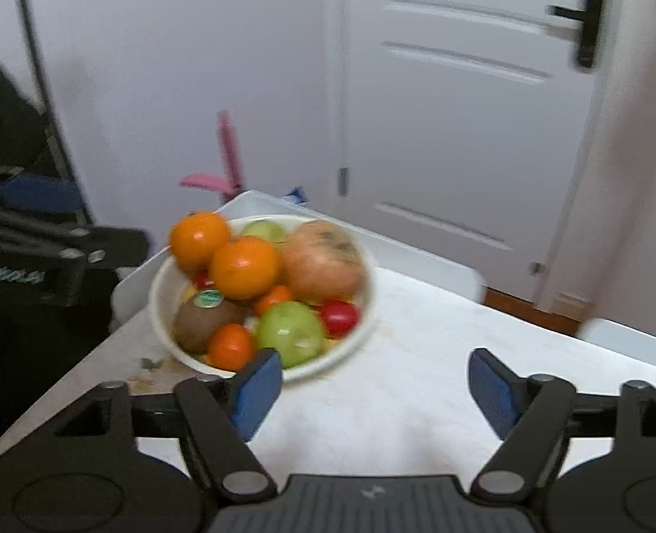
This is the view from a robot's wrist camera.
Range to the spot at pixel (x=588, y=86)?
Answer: 895 mm
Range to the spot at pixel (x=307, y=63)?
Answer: 1212 mm
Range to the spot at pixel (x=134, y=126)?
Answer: 816 mm
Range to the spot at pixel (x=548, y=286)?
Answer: 1313 mm
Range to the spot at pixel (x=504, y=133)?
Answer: 1112 mm
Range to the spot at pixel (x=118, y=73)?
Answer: 726 mm
